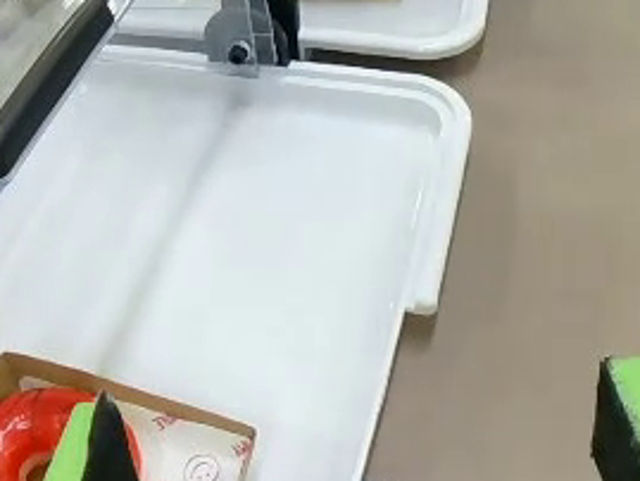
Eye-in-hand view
Input: Is it more than 20 centimeters from the camera to the red donut at (10,451)? Reply YES or NO.
Output: YES.
Input: The point at (212,48) and the red donut at (10,451): distance? Reply in plain English.
Output: In the real scene, the point at (212,48) and the red donut at (10,451) are separated by 30 centimeters, point to point.
Input: Which one is more in the foreground, the point at (588,465) or the point at (170,241)? Reply in plain English.
Output: From the camera's viewpoint, the closer of the point at (588,465) and the point at (170,241) is the point at (588,465).
Input: Where along the depth axis is the point at (546,72), counting from the camera? Reply in plain English.
Output: The depth of the point at (546,72) is 59 centimeters.
Input: From where this photo was taken, how far away is the point at (474,479)? Reply in plain English.
Output: From the viewpoint of this photo, the point at (474,479) is 40 centimeters away.
Input: I want to know how far the point at (212,48) is from the camera. Reply in plain English.
Output: The image puts the point at (212,48) at a depth of 56 centimeters.
Input: what is distance of the point at (32,363) to the camera
Reply in plain English.
Output: The point at (32,363) appears at a camera distance of 42 centimeters.
Input: Estimate depth: the point at (486,329). Reply in plain English.
Output: The point at (486,329) is at a depth of 46 centimeters.
